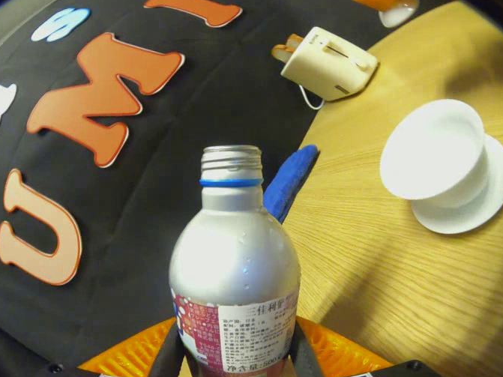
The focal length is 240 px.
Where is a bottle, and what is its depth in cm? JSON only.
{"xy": [235, 269], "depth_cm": 8.7}
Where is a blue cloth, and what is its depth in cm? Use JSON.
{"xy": [285, 185], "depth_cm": 44.1}
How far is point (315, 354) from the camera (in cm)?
9.1
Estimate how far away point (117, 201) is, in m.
0.49
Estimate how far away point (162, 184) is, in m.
0.50
